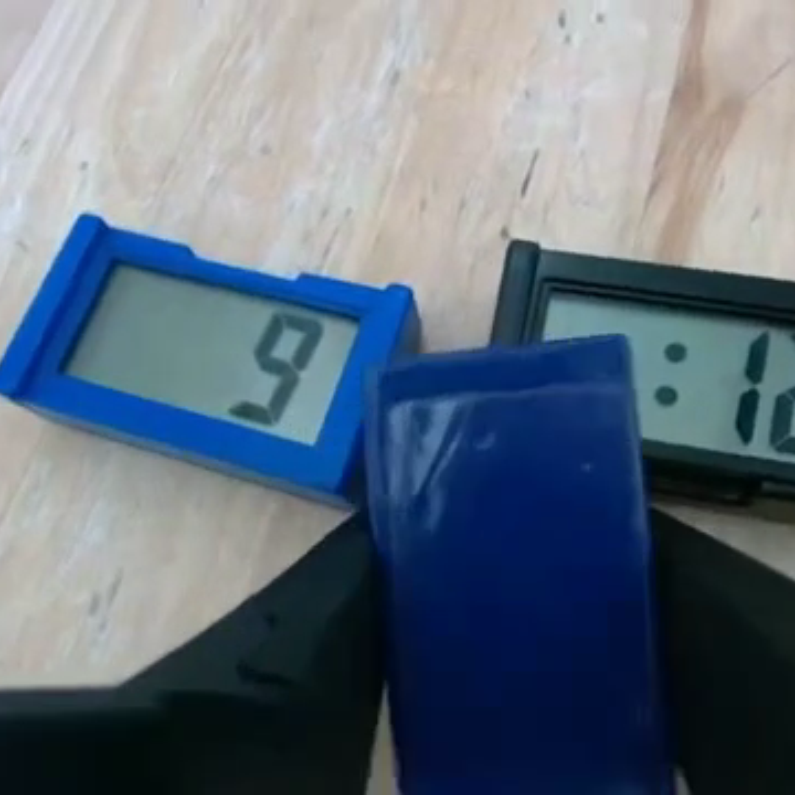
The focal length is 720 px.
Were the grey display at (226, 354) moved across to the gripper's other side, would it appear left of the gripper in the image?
no
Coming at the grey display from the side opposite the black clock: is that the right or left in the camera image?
left
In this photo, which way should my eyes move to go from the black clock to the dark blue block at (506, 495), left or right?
left
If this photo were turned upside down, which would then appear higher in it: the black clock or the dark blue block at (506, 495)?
the dark blue block
